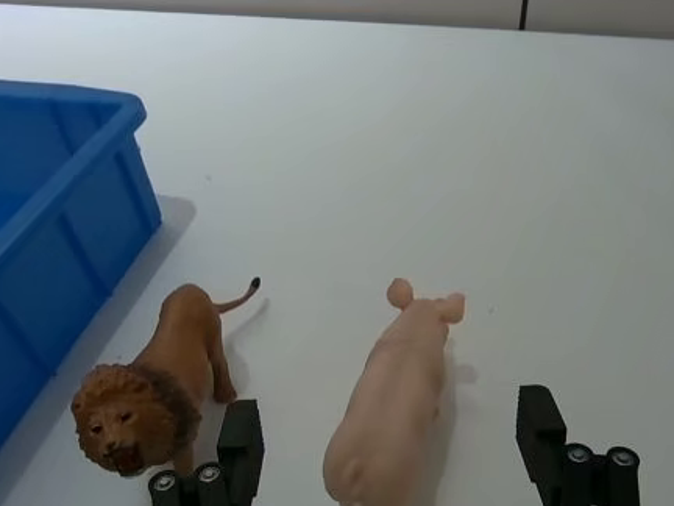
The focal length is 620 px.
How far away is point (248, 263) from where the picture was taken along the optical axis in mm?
318

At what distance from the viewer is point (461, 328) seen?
10.92 inches

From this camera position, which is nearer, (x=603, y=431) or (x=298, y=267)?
(x=603, y=431)

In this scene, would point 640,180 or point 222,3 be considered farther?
point 222,3

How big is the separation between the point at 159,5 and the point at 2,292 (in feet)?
1.269

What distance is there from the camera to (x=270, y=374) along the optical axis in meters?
0.269

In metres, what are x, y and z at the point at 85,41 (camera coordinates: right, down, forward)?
(-0.205, -0.173, 0.512)

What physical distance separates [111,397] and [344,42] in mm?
367

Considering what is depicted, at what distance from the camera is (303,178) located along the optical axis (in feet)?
1.192

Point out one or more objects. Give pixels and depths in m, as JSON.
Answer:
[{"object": "pig", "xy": [398, 384], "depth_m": 0.211}, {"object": "lion", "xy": [164, 381], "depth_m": 0.195}]

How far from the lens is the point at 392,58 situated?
454 millimetres

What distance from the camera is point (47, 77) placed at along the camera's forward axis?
475mm

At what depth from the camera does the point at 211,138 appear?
0.399 m

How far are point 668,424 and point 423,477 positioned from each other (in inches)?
3.95

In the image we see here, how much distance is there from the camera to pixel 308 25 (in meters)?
0.503

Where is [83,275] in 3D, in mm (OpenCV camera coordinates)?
(-114, 10, 284)

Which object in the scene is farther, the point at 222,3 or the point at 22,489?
the point at 222,3

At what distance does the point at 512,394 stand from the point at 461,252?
0.084 meters
